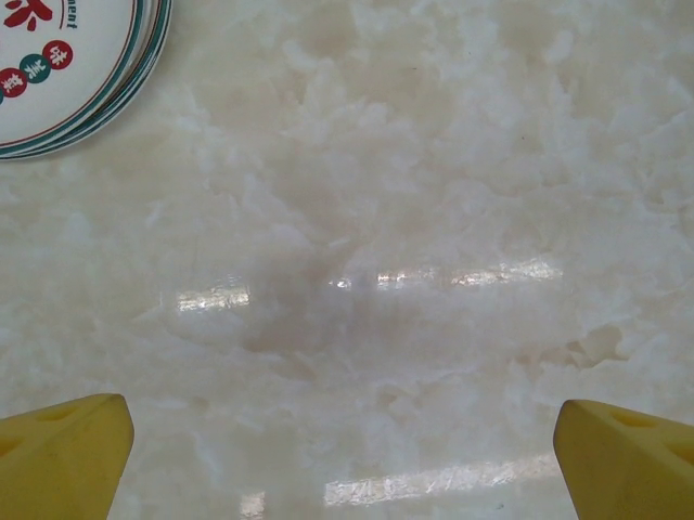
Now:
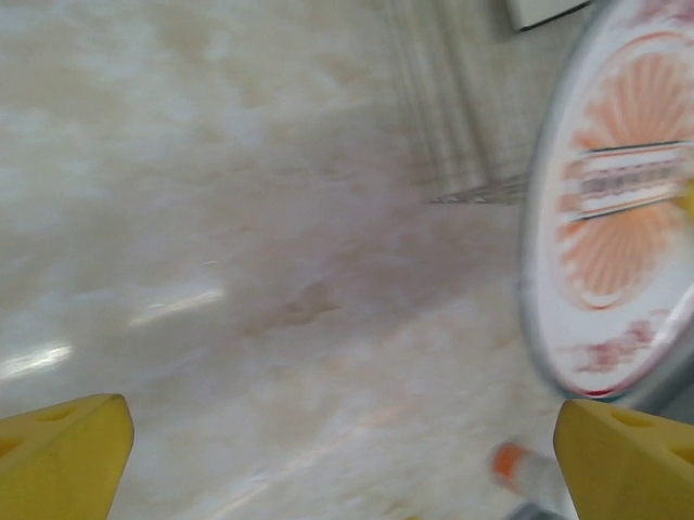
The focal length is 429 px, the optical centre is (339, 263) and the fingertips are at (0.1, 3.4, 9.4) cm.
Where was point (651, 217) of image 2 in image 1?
out of view
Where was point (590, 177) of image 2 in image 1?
out of view
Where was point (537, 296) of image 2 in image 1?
out of view
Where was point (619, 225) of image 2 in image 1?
out of view
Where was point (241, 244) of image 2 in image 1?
[537, 265]
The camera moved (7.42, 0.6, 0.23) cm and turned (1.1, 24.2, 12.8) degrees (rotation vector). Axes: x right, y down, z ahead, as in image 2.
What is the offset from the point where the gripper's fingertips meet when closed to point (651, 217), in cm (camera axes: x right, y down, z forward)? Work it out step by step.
Same point in image 1: out of view, so can't triangulate
Estimated depth ≈ 19.2 cm
Right of the camera ≈ 14.2 cm
Down from the camera ≈ -2.1 cm
Offset = (right, down, depth) - fingertips = (14.2, -2.1, 19.2) - (0.1, 3.4, 9.4) = (14.1, -5.5, 9.8) cm
Between the fingers? no
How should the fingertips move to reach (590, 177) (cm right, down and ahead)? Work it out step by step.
Same point in image 1: out of view, so can't triangulate
Estimated depth ≈ 15.9 cm
Right of the camera = (x - centre x) · depth / focal length = (590 - 339) · 15.9 / 429 = 9.3 cm
Down from the camera = (y - centre y) · depth / focal length = (177 - 263) · 15.9 / 429 = -3.2 cm
Offset = (right, down, depth) - fingertips = (9.3, -3.2, 15.9) - (0.1, 3.4, 9.4) = (9.2, -6.6, 6.5) cm
Between the fingers? no
